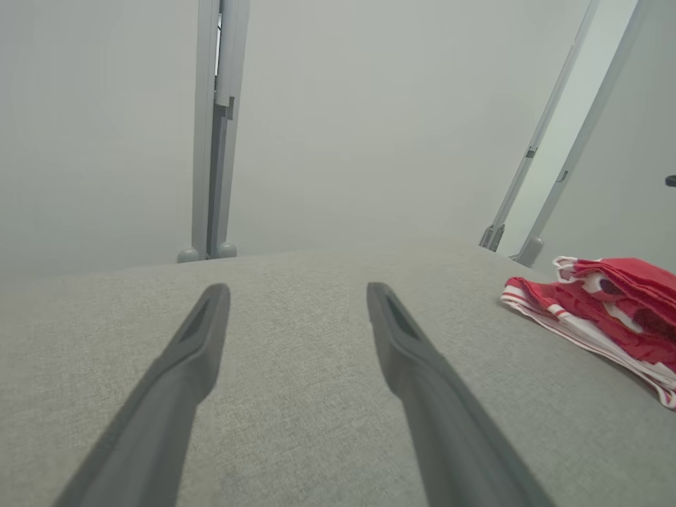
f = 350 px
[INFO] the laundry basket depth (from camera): Not in view
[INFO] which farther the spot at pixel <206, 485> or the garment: The garment
